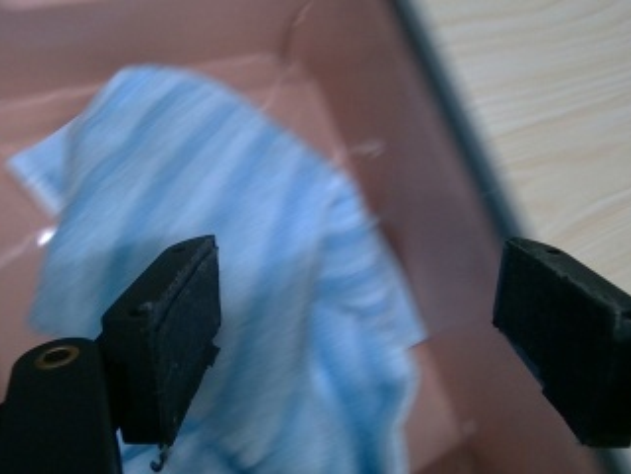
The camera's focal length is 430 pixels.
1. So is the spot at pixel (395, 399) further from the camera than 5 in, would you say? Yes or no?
Yes
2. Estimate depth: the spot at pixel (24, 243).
Its depth is about 18.8 cm.
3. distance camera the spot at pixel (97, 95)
It's about 19.0 cm away.
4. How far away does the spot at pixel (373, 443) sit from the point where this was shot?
It's 17.6 cm away.
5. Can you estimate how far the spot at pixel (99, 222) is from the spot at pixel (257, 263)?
roughly 6.4 cm
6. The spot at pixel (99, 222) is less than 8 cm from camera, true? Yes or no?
No
